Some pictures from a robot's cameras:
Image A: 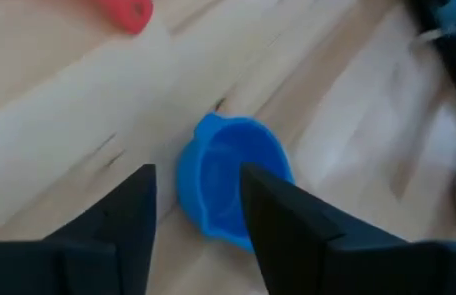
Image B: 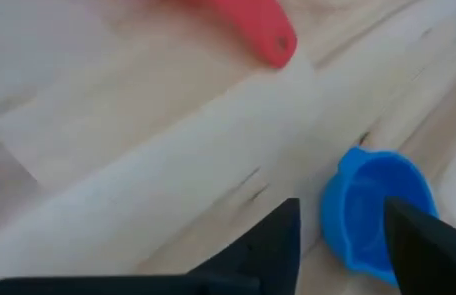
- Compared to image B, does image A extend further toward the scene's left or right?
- right
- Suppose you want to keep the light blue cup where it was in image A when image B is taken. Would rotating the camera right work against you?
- no
